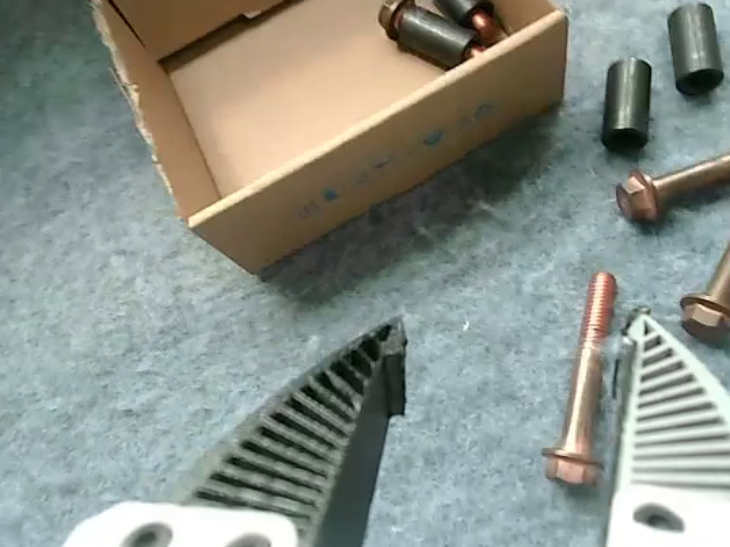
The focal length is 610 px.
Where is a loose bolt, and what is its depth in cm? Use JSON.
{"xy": [585, 375], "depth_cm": 21.0}
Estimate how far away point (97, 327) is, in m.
0.26
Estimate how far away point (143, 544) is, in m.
0.07
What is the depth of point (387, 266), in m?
0.25
